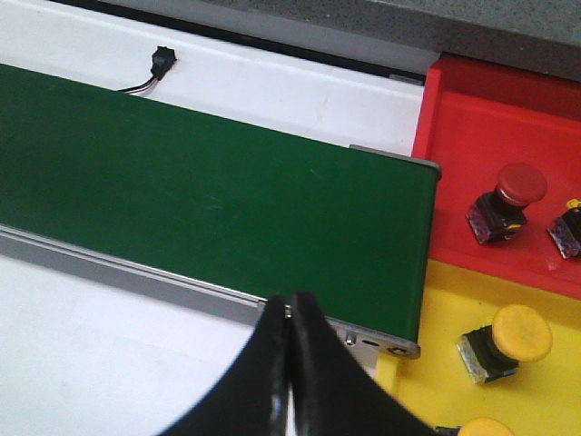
Find the distance between the spot at pixel <145, 34> and the camera. Measure in cm. Number only.
=> 55.1
Find the distance between the spot at pixel <239, 57> and the camera. Measure in cm. Number only.
=> 53.3
Find the distance between the spot at pixel <438, 230> and the camera. Measure in cm. Number only.
=> 41.4
Find the distance between the spot at pixel <274, 49> and the camera. Measure in cm. Number only.
=> 54.1
Find the distance between the spot at pixel <308, 139> and the camera. Measure in cm. Number only.
=> 37.9
Find the distance between the spot at pixel <278, 309> and the camera. Measure in cm. Number only.
=> 10.3
